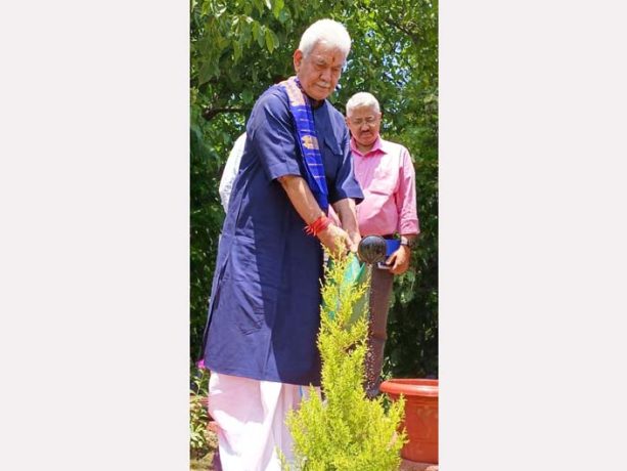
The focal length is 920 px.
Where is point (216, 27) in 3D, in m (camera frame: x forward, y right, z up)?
(4.35, -0.46, 0.98)

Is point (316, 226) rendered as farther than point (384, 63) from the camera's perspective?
No

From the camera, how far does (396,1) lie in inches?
177

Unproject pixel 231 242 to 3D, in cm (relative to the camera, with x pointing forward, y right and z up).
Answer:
(383, -34, -3)

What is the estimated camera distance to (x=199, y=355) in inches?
159

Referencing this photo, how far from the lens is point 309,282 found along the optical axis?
12.5 ft

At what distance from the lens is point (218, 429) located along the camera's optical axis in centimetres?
387

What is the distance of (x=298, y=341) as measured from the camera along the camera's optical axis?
147 inches

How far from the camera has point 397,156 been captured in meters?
4.44

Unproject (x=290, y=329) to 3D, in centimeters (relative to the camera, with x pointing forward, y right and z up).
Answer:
(375, -9, -38)

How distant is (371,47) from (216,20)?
75cm

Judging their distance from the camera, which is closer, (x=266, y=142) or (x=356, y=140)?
(x=266, y=142)

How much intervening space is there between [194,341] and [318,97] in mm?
1303

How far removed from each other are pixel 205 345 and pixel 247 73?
1356mm

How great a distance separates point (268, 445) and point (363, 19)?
2.06m

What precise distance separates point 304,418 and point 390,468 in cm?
35

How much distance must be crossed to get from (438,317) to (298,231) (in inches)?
35.1

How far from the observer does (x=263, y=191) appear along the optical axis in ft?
12.5

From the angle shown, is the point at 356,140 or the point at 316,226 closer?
the point at 316,226

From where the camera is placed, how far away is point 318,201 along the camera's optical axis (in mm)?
3781

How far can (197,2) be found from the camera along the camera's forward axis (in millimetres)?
4395
